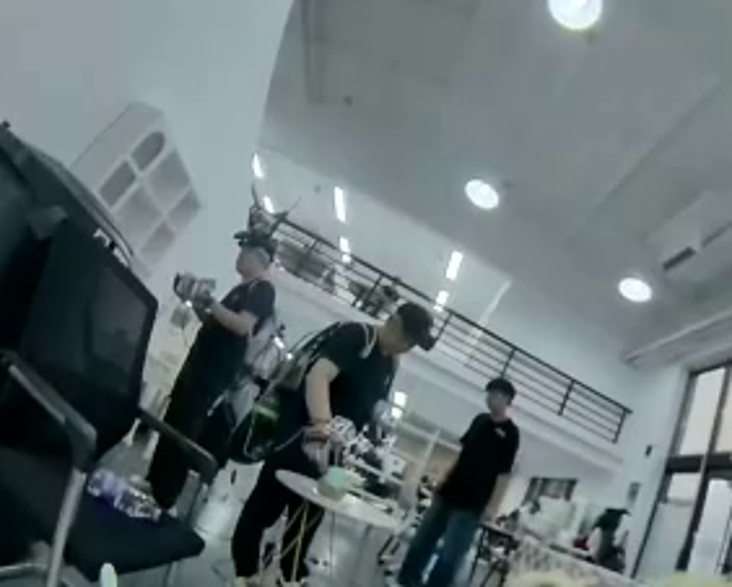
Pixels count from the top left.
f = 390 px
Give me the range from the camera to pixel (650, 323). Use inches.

~220.1 in

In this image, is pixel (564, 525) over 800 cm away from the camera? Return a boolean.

false

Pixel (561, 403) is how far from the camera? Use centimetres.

~551.8 cm

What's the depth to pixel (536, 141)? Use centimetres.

~516.7 cm

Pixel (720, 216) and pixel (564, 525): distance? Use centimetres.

~509.0 cm

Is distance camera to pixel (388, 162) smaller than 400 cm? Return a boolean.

false

